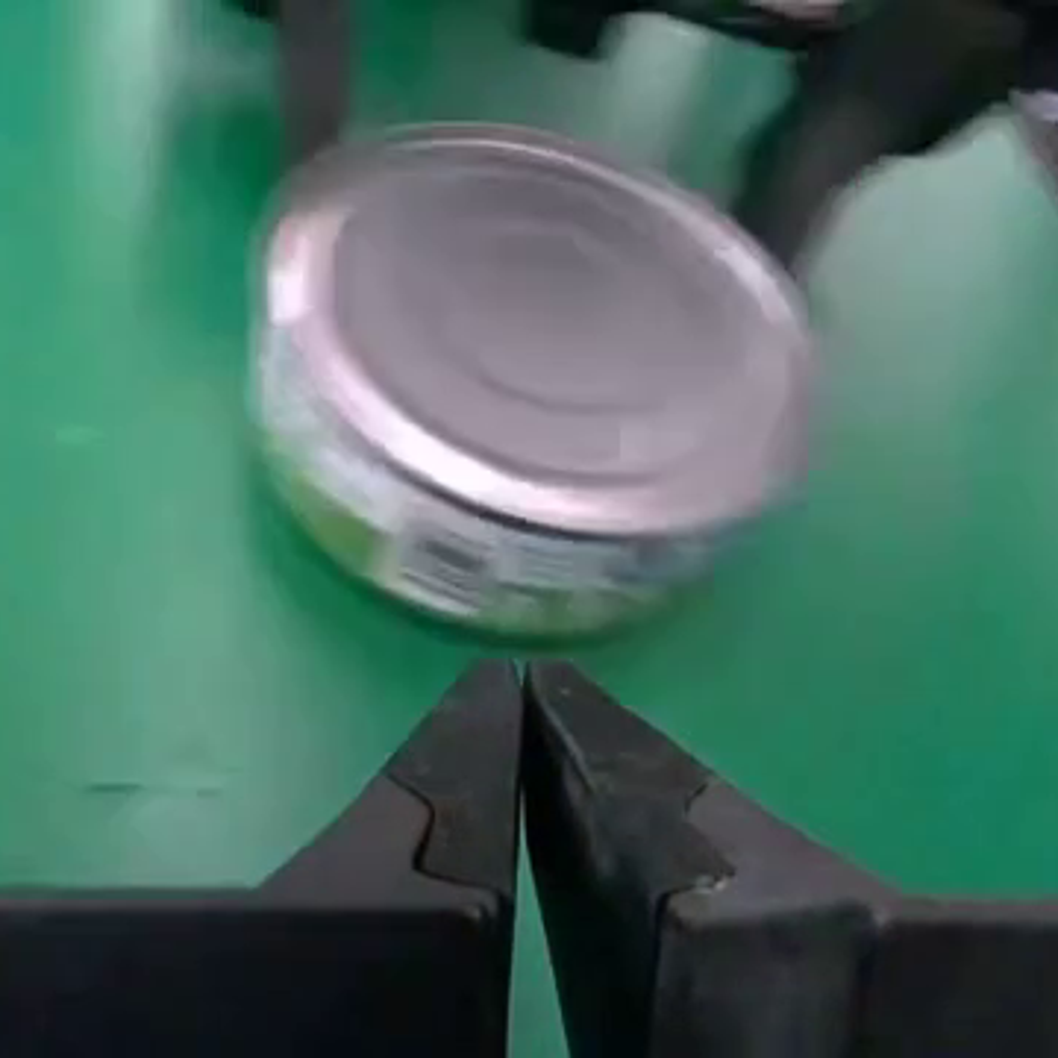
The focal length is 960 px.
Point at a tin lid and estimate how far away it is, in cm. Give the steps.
Pixel: (545, 327)
Edge pixels: (281, 224), (799, 438)
Span in pixels = √((799 - 281)² + (438 - 224)²) = 560 px
Real span ≈ 7.6 cm
Distance from the camera = focal length · real span / span in pixels = 960 · 7.6 / 560 = 13.0 cm
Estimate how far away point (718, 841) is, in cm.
6.4
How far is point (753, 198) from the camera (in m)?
0.190
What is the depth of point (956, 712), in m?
0.159
